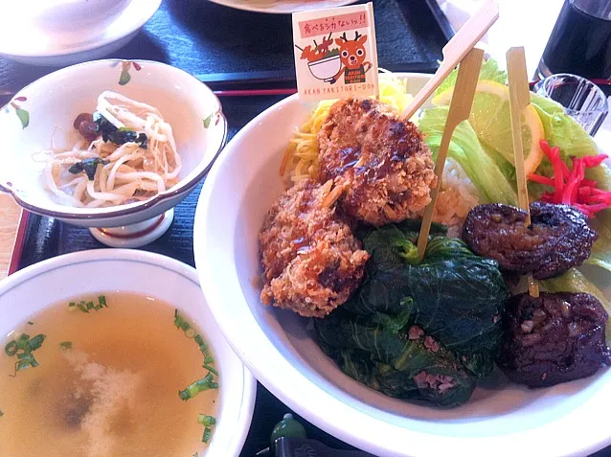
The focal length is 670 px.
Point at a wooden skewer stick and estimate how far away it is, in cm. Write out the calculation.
Pixel: (516, 133)
Edge pixels: (514, 49), (531, 296)
Size in the image = √((531 - 514)² + (296 - 49)²) = 248 px
True size ≈ 11.0 cm
Distance from the camera = focal length · true size / size in the image = 670 · 11.0 / 248 = 29.7 cm
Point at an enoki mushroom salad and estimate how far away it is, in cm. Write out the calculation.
Pixel: (113, 156)
Edge pixels: (46, 183), (172, 133)
Size in the image = √((172 - 46)² + (183 - 133)²) = 136 px
True size ≈ 8.2 cm
Distance from the camera = focal length · true size / size in the image = 670 · 8.2 / 136 = 40.4 cm
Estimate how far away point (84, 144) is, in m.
0.43
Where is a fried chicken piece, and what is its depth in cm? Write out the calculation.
Pixel: (308, 253)
Edge pixels: (300, 182), (317, 316)
Size in the image = √((317 - 300)² + (316 - 182)²) = 135 px
True size ≈ 6.1 cm
Distance from the camera = focal length · true size / size in the image = 670 · 6.1 / 135 = 30.3 cm
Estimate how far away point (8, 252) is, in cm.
39.8
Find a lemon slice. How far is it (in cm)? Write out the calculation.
Pixel: (501, 123)
Edge pixels: (449, 88), (542, 156)
Size in the image = √((542 - 449)² + (156 - 88)²) = 115 px
True size ≈ 6.0 cm
Distance from the camera = focal length · true size / size in the image = 670 · 6.0 / 115 = 35.0 cm
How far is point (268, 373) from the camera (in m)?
0.28
